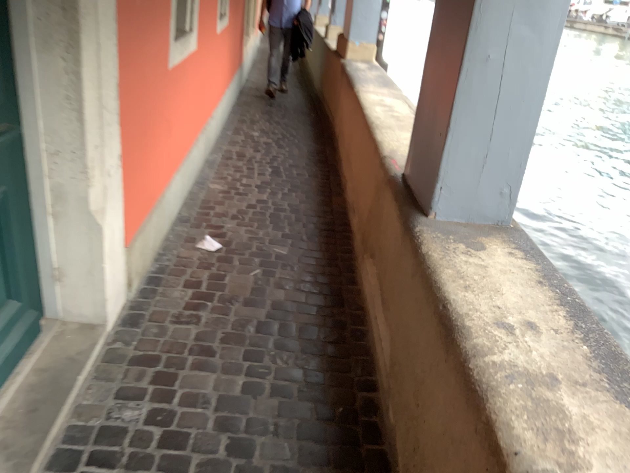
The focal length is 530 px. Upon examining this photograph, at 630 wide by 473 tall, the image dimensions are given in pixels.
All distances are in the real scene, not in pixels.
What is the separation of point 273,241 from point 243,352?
3.49 ft

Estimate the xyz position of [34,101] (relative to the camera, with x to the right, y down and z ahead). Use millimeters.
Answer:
(-887, -437, 1697)

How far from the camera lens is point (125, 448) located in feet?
5.24

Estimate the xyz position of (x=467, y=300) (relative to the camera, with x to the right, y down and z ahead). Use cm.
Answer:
(42, 17, 140)

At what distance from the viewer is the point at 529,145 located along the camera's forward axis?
1773 millimetres

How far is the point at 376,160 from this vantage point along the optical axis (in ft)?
9.12

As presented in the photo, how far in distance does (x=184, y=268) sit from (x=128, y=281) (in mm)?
445

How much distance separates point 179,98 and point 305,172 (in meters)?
1.51

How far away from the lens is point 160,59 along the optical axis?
7.74 ft

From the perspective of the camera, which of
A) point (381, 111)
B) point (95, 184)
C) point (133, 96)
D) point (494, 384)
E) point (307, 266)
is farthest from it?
point (381, 111)

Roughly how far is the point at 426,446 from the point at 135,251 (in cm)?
146

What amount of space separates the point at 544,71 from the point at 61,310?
1920mm

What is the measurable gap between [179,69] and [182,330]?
1470 mm

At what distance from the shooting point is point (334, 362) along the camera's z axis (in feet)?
6.90

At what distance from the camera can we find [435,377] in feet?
4.47

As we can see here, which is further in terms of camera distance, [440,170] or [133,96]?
[133,96]

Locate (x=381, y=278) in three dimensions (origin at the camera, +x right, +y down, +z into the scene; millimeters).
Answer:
(312, 181, 2293)

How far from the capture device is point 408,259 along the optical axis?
1.84m

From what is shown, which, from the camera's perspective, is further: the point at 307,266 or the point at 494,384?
the point at 307,266

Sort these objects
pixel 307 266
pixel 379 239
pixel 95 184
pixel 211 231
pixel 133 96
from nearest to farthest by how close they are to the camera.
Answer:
pixel 95 184
pixel 133 96
pixel 379 239
pixel 307 266
pixel 211 231

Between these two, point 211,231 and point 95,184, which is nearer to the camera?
point 95,184

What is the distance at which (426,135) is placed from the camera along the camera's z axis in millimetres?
1974

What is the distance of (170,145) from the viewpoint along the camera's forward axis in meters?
2.75
